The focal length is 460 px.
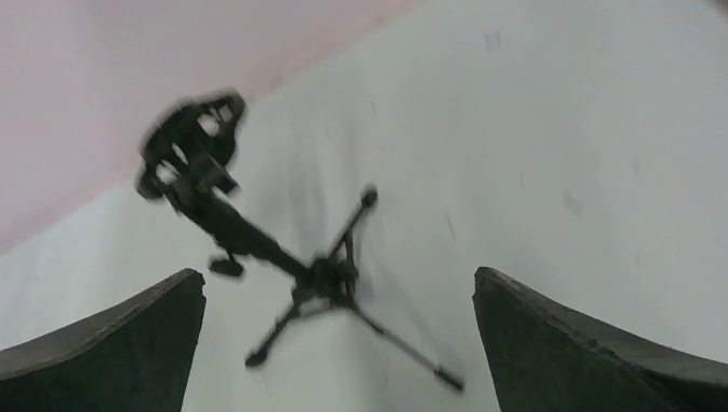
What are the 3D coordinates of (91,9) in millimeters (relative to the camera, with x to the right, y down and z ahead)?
(-324, -234, 538)

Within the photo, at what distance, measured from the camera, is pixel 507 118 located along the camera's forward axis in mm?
411

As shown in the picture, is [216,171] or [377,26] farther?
[377,26]

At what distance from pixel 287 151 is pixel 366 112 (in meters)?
0.11

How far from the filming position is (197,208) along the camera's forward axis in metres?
0.25

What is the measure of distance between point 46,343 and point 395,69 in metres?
0.48

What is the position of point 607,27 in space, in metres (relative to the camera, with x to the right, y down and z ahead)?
(0.206, -0.151, 0.407)

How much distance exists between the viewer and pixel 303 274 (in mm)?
330

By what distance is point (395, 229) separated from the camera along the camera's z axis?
41.0 cm

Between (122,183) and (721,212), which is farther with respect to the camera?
(122,183)

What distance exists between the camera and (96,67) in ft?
1.95

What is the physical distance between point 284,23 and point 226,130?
35.1cm

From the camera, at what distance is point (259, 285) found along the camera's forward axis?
45.9 centimetres

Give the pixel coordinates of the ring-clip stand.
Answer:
[311,271]

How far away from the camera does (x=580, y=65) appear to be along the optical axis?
402 millimetres

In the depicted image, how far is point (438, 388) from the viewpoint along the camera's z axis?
0.32 meters

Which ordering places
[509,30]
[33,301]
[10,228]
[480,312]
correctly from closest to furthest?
[480,312] < [509,30] < [33,301] < [10,228]

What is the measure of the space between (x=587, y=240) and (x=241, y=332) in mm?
312
